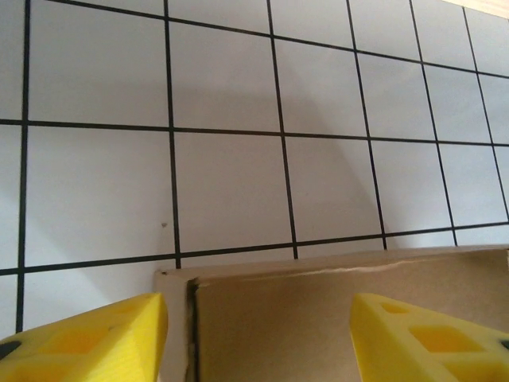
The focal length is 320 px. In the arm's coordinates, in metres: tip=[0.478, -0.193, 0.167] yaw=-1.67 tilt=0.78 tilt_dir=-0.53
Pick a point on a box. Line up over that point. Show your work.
Box: pixel (269, 321)
Going straight down, the gripper lands at: (252, 305)
Offset right in the image: about 0.005 m
Offset up in the image: about -0.004 m
Image right, in the arm's axes = (cos(yaw), sin(yaw)) = (cos(-1.67), sin(-1.67)) = (-0.099, -0.995)
Image up, in the arm's axes = (-sin(yaw), cos(yaw)) = (0.995, -0.099)
Move = offset right * image right + offset up * image up = 0.005 * (-0.099, -0.995) + (-0.004) * (0.995, -0.099) = (-0.004, -0.005) m
Goal = tip + move = (0.478, -0.193) + (-0.004, -0.005) = (0.474, -0.198) m
Length of the move = sqrt((-0.004)^2 + (-0.005)^2) = 0.006 m
Lined up already (within 0.02 m)? 0.006 < 0.02, so yes
